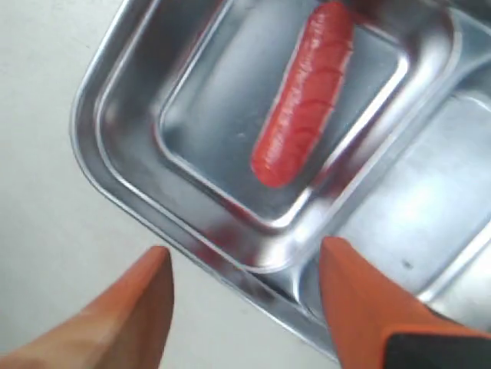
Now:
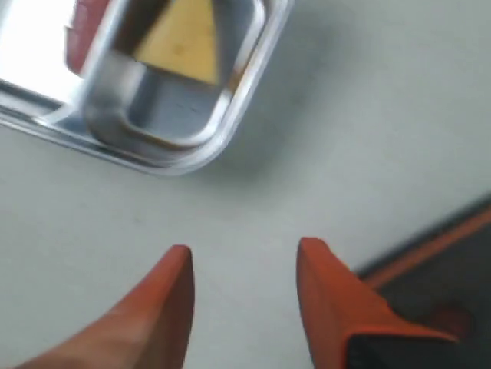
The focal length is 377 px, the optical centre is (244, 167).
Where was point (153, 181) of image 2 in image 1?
hidden
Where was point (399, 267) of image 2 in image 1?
out of view
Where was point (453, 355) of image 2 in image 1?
on the gripper
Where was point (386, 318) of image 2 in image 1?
on the gripper
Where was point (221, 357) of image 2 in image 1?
out of view
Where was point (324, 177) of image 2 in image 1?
out of view
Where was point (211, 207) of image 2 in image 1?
hidden
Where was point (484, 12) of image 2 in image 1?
out of view
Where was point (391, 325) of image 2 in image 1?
on the gripper
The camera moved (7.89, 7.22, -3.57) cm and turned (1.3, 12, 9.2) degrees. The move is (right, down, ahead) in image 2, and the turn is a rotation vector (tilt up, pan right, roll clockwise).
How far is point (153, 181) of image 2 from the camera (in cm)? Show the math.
Match in image 1: hidden, so can't triangulate
Depth ≈ 26.5 cm
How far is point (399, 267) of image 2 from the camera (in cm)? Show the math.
Match in image 1: out of view, so can't triangulate
Depth ≈ 26.6 cm
